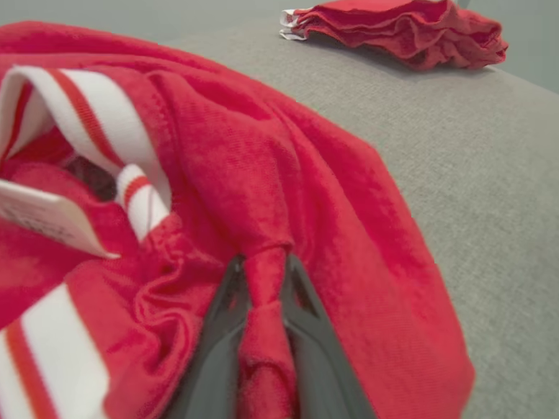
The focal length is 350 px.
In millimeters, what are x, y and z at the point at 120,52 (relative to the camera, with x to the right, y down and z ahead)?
(-63, -62, 142)

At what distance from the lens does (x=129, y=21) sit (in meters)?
0.565

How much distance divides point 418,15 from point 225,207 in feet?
0.879

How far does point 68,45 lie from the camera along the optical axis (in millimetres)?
139

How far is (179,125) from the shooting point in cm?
9.2

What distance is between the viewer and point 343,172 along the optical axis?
0.118m

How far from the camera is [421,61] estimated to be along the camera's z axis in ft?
1.036

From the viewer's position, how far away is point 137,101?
0.092 m

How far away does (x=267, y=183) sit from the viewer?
9.3cm

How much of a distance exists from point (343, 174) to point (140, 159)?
2.47 inches

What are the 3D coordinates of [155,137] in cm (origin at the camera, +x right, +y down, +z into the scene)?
(-3.2, -1.8, 9.1)

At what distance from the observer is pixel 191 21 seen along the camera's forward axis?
65.1 centimetres

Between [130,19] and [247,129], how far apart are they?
588mm

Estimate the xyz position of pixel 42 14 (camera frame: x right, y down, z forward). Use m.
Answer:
(-0.315, -0.260, 0.473)

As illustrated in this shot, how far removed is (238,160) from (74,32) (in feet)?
0.339

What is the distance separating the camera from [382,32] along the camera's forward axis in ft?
0.967
